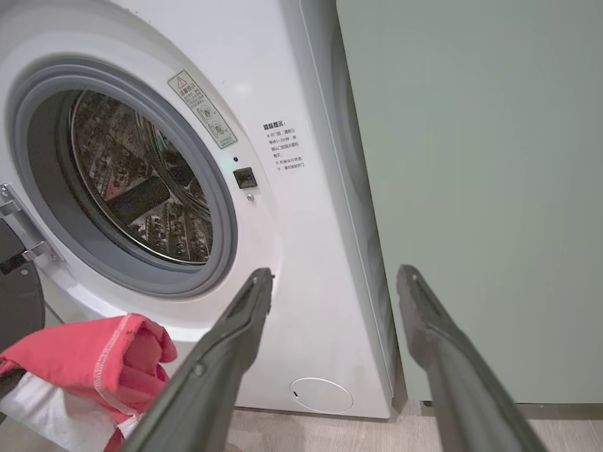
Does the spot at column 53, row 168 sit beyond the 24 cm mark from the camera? Yep.
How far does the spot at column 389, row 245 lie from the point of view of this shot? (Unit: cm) It's about 33.4 cm away.
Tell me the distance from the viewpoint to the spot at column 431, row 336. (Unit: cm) 7.6 cm from the camera.
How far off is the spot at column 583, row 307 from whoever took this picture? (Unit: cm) That's 30.8 cm.
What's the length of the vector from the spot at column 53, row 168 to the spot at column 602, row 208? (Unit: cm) Around 69.9 cm, point to point.
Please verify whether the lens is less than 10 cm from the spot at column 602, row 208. Nope.
